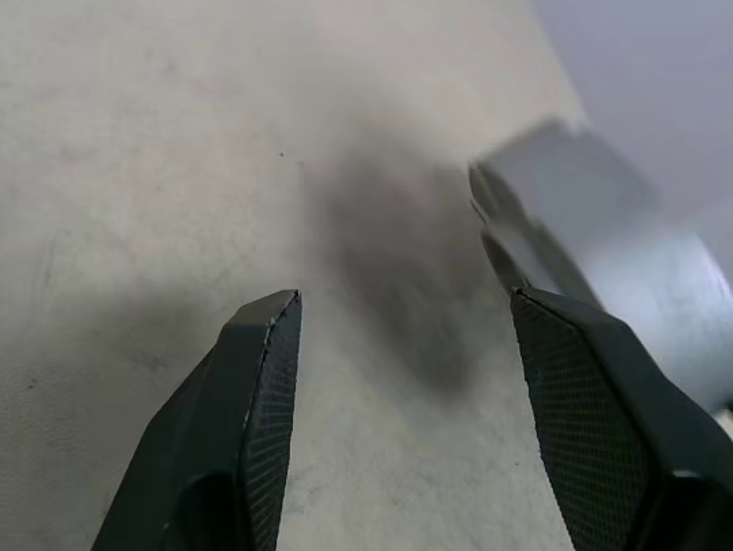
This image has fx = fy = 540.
Prompt: In three-dimensional space, how far apart are the spot at pixel (x=168, y=352) and the spot at pixel (x=382, y=375)? Reply in plain English.
Response: It comes to 7 centimetres.

Prompt: Seen from the camera, which is farther off, the spot at pixel (x=130, y=75) or the spot at pixel (x=436, y=298)? Reply in plain English.
Response: That's the spot at pixel (x=436, y=298).

Prompt: Depth reading at the spot at pixel (x=168, y=352)? Reply in plain English.
Response: 12 centimetres from the camera.

Prompt: Is the spot at pixel (x=363, y=310) farther from the camera than the spot at pixel (x=579, y=482), or is it the other way around? Reply in plain English.
Response: I think the spot at pixel (x=363, y=310).

Prompt: How far is it from the spot at pixel (x=130, y=75) over to the spot at pixel (x=579, y=482)? Reply in plain English.
Response: About 15 centimetres apart.

Prompt: Please report the distance between the lens and the spot at pixel (x=22, y=12). Reply in plain English.
Response: Approximately 14 centimetres.

Prompt: How far from the camera would you say the spot at pixel (x=382, y=375) is? Reply in plain English.
Response: The camera is 17 centimetres from the spot at pixel (x=382, y=375).

